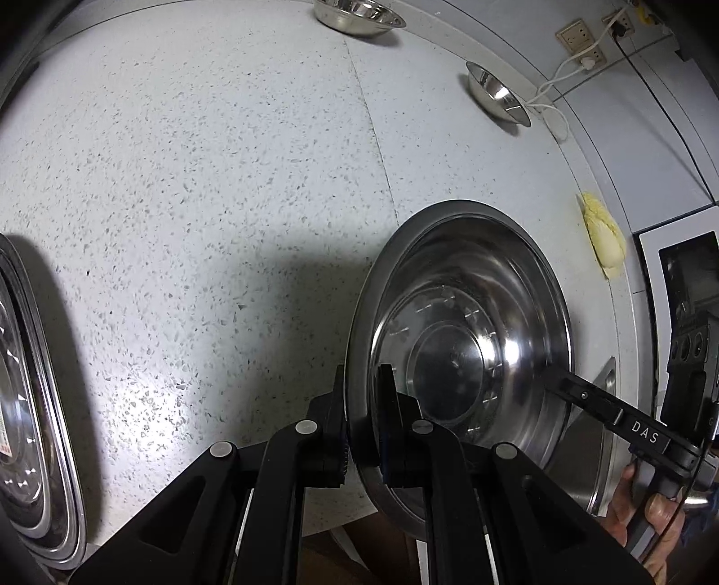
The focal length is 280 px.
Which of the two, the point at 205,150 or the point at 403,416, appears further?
the point at 205,150

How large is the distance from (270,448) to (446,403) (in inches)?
4.72

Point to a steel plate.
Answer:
[32, 396]

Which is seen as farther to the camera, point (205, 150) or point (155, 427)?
point (205, 150)

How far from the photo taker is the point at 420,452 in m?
0.072

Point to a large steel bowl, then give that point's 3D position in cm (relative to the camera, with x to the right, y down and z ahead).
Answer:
(467, 341), at (7.1, 2.5, 17.3)

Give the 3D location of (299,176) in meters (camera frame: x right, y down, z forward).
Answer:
(-0.036, -0.075, 0.147)

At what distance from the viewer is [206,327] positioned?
0.113 m

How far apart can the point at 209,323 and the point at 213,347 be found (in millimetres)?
11

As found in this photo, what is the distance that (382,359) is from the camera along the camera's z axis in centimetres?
14.2

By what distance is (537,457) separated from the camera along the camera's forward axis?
0.447 ft

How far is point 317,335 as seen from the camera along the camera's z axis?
13.6cm

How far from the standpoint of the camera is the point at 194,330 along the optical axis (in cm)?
11.0

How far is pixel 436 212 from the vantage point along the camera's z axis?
0.382 feet

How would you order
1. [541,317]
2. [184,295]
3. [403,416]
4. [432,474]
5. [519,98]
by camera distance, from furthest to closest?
[519,98], [541,317], [184,295], [403,416], [432,474]

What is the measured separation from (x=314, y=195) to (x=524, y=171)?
0.299 metres

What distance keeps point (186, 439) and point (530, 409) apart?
21.2 centimetres

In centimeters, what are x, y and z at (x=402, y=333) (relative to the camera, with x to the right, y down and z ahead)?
(2.3, 1.6, 15.1)

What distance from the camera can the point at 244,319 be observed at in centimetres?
12.2
